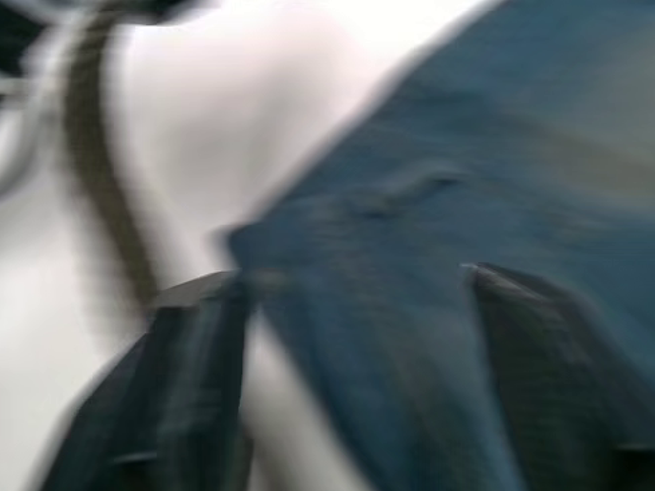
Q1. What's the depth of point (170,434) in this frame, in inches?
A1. 2 in, roughly.

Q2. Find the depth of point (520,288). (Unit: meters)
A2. Close to 0.08 m.

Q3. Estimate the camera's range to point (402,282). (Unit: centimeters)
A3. Roughly 25 cm.

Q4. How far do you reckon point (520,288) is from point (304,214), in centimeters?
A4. ~22 cm

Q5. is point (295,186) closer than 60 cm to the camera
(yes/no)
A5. Yes.

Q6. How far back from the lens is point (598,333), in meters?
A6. It's 0.07 m away.

